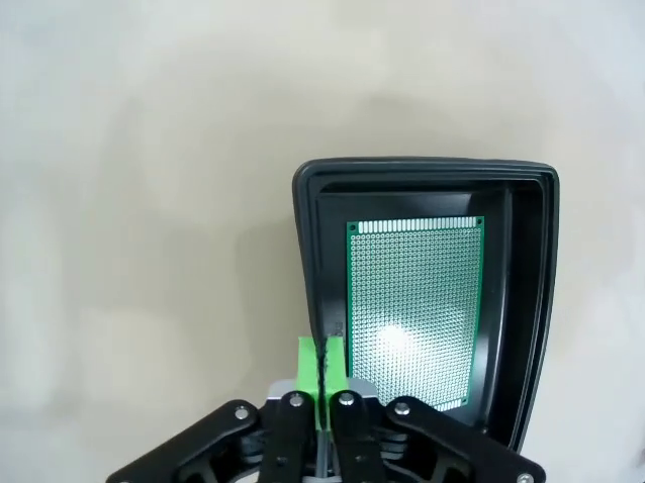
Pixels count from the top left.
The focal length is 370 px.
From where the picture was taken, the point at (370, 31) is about 7 inches away.
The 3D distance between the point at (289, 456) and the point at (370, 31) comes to 7 inches.
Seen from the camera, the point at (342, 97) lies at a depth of 7 inches.
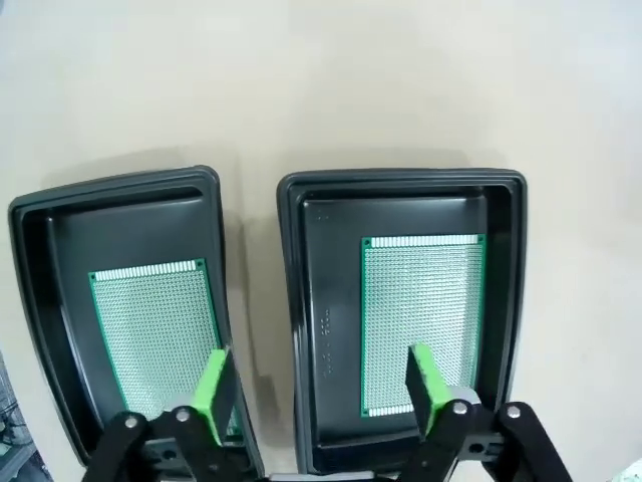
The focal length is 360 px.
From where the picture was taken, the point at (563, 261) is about 9 inches away.
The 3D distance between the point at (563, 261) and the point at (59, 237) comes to 14 inches.
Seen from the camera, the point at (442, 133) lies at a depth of 8 inches.
